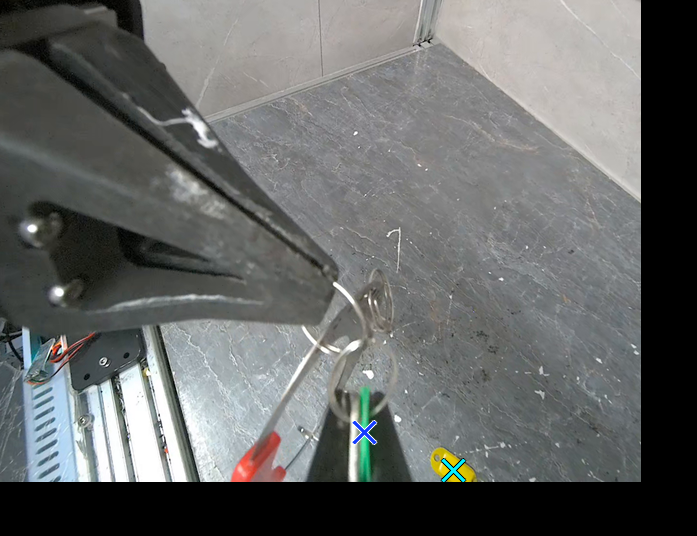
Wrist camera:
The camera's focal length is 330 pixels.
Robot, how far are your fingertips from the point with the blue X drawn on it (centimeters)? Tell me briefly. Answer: 2.1 cm in a straight line.
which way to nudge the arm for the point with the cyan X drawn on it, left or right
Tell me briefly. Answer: Right, I think.
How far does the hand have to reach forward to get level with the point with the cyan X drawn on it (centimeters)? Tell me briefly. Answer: Approximately 12.7 cm.
